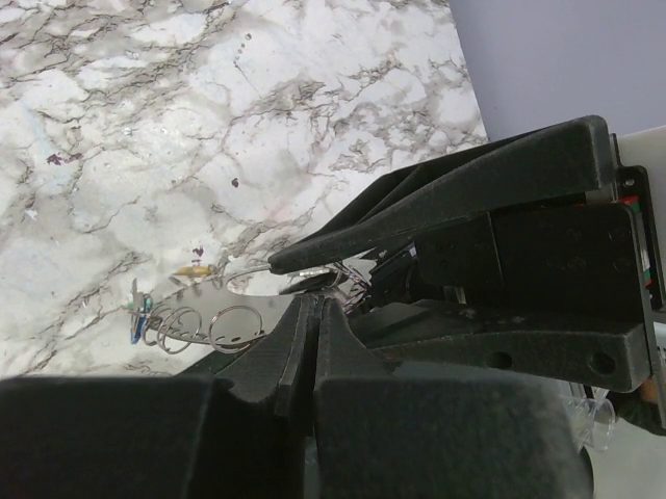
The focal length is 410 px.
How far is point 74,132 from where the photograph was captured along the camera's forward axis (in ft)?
1.08

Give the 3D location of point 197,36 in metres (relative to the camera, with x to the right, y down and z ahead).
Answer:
(-0.135, -0.211, 0.391)

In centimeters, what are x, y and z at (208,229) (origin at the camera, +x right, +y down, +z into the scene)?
(-12.4, -2.5, 39.4)

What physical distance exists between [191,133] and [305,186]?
133 mm

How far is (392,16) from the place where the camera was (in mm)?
550

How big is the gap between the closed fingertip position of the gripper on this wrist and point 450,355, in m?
0.05

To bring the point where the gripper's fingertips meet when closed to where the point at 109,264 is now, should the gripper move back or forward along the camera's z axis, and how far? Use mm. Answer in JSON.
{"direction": "forward", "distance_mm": 194}

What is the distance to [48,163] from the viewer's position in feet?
1.05

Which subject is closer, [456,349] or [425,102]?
[456,349]

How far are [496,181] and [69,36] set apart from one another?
36.7 cm

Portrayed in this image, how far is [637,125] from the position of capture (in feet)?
1.79

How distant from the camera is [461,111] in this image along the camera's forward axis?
63.7cm

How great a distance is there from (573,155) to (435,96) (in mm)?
527

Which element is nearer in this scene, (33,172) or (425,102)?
(33,172)

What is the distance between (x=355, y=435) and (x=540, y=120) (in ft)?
2.35

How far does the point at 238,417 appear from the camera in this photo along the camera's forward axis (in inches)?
1.69

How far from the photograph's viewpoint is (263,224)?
0.43 meters

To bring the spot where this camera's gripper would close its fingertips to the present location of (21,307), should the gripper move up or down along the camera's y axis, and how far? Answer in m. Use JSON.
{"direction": "down", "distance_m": 0.021}

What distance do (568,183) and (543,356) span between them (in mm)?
59

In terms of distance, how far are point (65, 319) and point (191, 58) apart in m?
0.26

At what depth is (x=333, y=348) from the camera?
0.304 feet

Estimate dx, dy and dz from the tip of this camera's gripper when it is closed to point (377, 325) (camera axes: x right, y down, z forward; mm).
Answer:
(24, 12, 25)

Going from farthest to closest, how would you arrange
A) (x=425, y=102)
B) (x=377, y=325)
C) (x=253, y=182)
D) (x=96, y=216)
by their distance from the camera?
(x=425, y=102) > (x=253, y=182) > (x=96, y=216) > (x=377, y=325)

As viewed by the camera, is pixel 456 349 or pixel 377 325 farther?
pixel 377 325

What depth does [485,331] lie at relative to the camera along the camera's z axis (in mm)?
146

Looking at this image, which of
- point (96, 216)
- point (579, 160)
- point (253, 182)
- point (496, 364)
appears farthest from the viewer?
point (253, 182)

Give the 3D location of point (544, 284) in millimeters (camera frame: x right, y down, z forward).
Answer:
(75, 11, 146)
